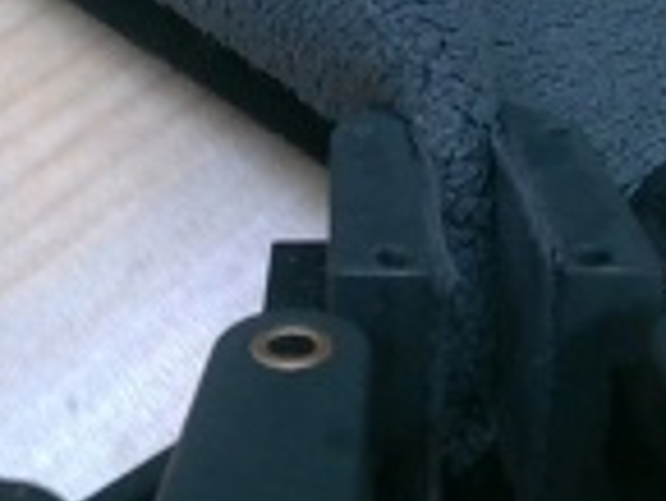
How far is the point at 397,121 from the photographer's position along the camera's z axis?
3.93 inches

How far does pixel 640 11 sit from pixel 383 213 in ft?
0.189

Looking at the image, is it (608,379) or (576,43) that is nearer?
(608,379)

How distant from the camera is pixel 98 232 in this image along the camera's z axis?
0.418ft

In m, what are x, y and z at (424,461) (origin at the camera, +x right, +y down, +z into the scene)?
(0.007, 0.016, 0.081)

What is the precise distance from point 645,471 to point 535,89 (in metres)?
0.054

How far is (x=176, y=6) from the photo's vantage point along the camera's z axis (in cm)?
11.7

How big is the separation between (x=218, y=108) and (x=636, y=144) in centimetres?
5.1

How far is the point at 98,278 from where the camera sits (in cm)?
12.6

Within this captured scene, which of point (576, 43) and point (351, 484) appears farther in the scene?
point (576, 43)

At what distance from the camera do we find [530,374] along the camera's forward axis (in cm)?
8.3

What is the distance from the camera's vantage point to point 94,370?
122mm

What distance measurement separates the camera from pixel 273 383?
0.226 ft

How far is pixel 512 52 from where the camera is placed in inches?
4.65

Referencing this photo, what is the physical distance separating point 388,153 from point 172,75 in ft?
0.142

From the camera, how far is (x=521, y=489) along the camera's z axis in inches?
3.35

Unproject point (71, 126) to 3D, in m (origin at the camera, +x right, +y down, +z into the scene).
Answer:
(-0.035, -0.017, 0.132)

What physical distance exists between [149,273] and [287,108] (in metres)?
0.027

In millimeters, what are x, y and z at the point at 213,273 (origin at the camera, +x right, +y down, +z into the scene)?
(-15, 3, 126)

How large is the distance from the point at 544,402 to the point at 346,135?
3.3cm
